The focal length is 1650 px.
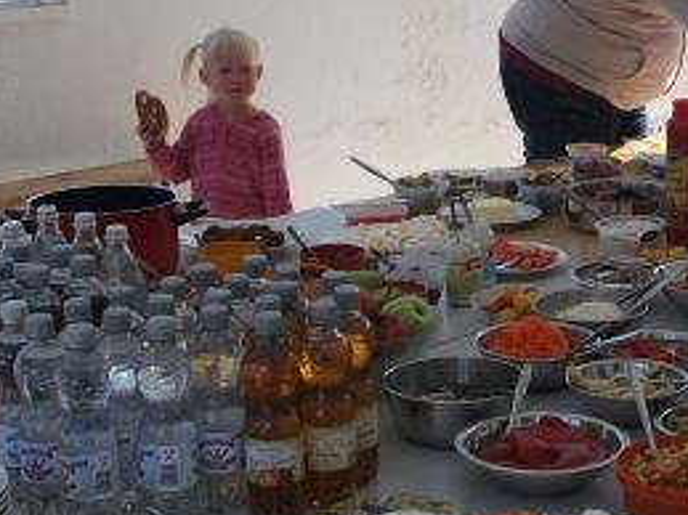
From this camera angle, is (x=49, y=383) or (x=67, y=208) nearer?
(x=49, y=383)

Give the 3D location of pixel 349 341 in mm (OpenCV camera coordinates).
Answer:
(7, 92, 1835)

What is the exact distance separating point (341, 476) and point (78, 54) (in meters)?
3.61

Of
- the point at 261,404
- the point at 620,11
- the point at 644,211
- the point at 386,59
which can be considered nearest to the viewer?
the point at 261,404

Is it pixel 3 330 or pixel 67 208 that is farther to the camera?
pixel 67 208

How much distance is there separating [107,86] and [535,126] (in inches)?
72.7

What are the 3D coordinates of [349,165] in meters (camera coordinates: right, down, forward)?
(0.02, -0.34, 6.18)

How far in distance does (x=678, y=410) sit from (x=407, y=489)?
0.37 metres

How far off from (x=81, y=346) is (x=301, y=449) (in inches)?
10.6

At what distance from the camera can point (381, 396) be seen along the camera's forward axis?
2192 mm

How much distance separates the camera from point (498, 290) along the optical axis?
102 inches

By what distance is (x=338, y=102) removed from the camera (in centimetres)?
613

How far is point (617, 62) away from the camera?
385cm

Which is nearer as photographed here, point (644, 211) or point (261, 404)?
point (261, 404)

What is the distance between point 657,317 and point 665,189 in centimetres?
47

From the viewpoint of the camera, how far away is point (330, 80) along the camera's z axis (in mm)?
6089

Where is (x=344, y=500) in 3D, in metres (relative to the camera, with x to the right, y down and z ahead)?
(0.00, 0.28, 1.90)

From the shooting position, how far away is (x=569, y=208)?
10.2 ft

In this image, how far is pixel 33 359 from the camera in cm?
181

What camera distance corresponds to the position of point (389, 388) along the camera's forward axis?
210cm

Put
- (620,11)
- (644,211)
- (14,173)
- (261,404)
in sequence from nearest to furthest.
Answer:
1. (261,404)
2. (644,211)
3. (620,11)
4. (14,173)

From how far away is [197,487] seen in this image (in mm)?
1884

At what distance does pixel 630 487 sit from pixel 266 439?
401 mm
